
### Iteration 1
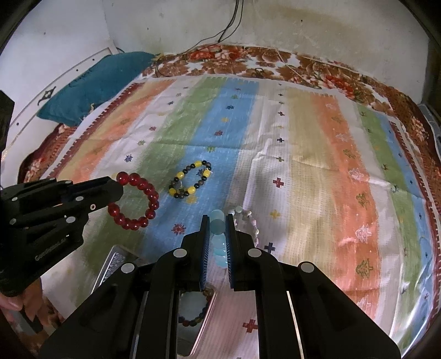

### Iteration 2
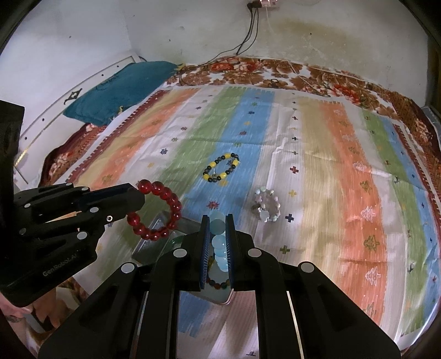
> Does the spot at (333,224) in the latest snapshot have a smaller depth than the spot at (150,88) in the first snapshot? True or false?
true
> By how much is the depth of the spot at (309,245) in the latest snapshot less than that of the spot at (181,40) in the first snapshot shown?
47.2 cm
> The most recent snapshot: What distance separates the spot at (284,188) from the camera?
31.3 cm
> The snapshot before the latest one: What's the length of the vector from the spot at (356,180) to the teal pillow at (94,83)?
101.5 cm
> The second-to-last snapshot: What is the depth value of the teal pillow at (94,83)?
52.6 cm
